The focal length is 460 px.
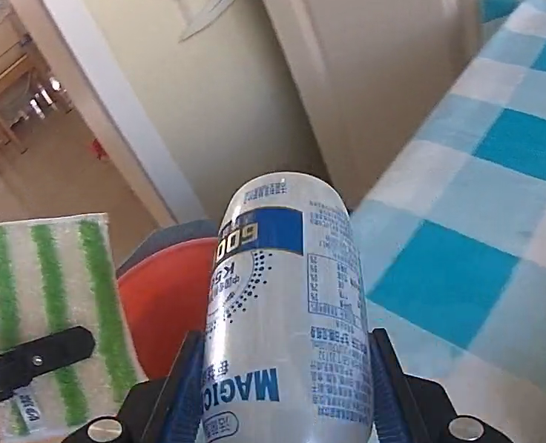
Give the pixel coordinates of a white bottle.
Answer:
[290, 331]

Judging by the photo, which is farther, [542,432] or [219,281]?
[542,432]

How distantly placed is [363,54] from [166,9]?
1.027ft

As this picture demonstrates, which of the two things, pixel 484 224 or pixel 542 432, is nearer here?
pixel 542 432

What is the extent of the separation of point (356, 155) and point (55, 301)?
641mm

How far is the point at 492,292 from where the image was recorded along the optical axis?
0.625 feet

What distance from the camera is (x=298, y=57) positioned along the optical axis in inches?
27.65

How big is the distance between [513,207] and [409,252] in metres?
0.063

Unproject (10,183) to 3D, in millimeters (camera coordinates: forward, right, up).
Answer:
(2059, -1349, 198)

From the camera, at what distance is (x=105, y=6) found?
582 millimetres

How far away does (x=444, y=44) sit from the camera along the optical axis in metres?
0.497

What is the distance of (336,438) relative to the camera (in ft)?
0.280

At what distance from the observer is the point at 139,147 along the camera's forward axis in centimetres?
66.6

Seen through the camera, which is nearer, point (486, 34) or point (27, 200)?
point (486, 34)

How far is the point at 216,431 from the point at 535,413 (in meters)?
0.134

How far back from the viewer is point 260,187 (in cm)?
12.6

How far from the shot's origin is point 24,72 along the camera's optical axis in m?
2.249

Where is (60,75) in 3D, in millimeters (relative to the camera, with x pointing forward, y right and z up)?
(701, -369, 253)
